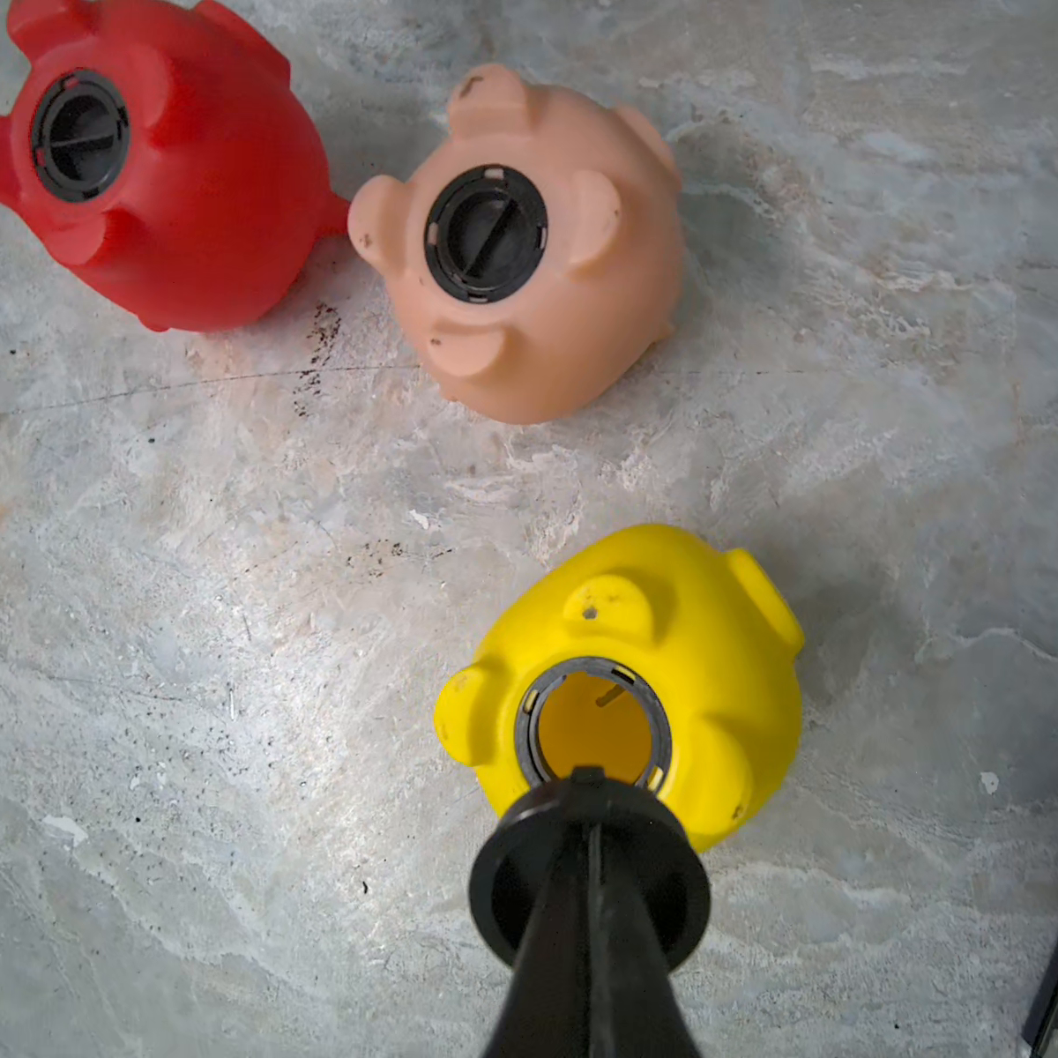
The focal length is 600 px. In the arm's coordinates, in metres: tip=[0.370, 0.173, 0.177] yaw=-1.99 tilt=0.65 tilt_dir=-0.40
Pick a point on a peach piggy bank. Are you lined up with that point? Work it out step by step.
Peach piggy bank: at (524, 248)
Where the gripper would land, going straight down: (584, 753)
Error right in the image: about -0.022 m
Error up in the image: about 0.155 m
Image right, in the arm's axes = (cos(yaw), sin(yaw)) = (cos(-1.99), sin(-1.99)) = (-0.407, -0.913)
Image up, in the arm's axes = (-sin(yaw), cos(yaw)) = (0.913, -0.407)
Move = error right * image right + error up * image up = -0.022 * (-0.407, -0.913) + 0.155 * (0.913, -0.407) = (0.150, -0.043) m
Goal = tip + move = (0.370, 0.173) + (0.150, -0.043) = (0.520, 0.130) m
Distance to move = sqrt(0.150^2 + (-0.043)^2) = 0.156 m
Lined up (within 0.02 m)? 0.156 >= 0.02, so no
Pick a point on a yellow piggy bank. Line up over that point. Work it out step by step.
Yellow piggy bank: at (629, 670)
Where the gripper would land, going straight down: (584, 753)
Error right in the image: about 0.014 m
Error up in the image: about 0.025 m
Image right, in the arm's axes = (cos(yaw), sin(yaw)) = (cos(-1.99), sin(-1.99)) = (-0.407, -0.913)
Image up, in the arm's axes = (-sin(yaw), cos(yaw)) = (0.913, -0.407)
Move = error right * image right + error up * image up = 0.014 * (-0.407, -0.913) + 0.025 * (0.913, -0.407) = (0.017, -0.023) m
Goal = tip + move = (0.370, 0.173) + (0.017, -0.023) = (0.387, 0.150) m
Distance to move = sqrt(0.017^2 + (-0.023)^2) = 0.029 m
Lined up already (within 0.02 m)? 0.029 >= 0.02, so no
